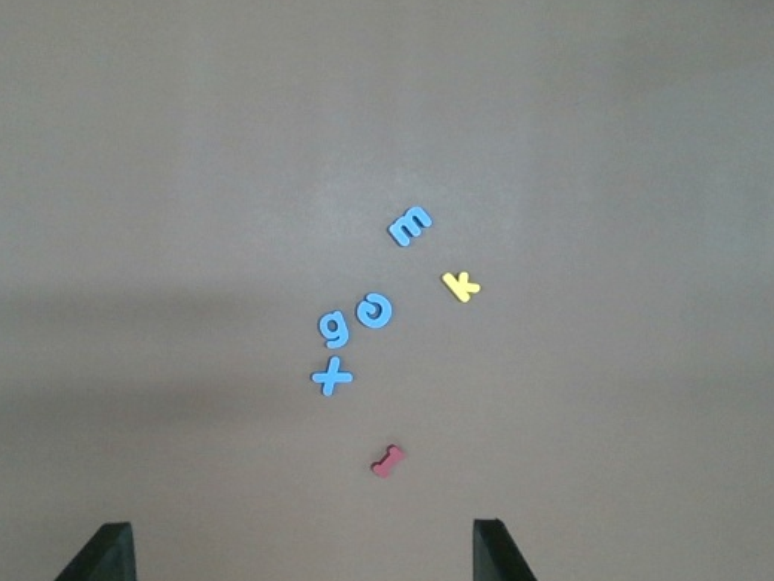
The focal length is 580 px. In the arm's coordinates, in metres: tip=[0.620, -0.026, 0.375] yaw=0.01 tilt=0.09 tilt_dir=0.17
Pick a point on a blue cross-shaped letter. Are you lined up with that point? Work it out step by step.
Blue cross-shaped letter: pixel (331, 377)
Going straight down, the gripper lands at: (290, 343)
Error right in the image ≈ 0.037 m
Error up in the image ≈ -0.032 m
Image right, in the arm's axes = (cos(yaw), sin(yaw)) = (cos(0.01), sin(0.01)) = (1.000, 0.010)
Image up, in the arm's axes = (-sin(yaw), cos(yaw)) = (-0.010, 1.000)
Move = error right × image right + error up × image up = 0.037 × (1.000, 0.010) + (-0.032) × (-0.010, 1.000) = (0.037, -0.032) m
Target = tip + move = (0.620, -0.026) + (0.037, -0.032) = (0.657, -0.058) m
Length of the move = √(0.037² + (-0.032)²) = 0.049 m
Lined up (within 0.02 m)? 0.049 ≥ 0.02, so no
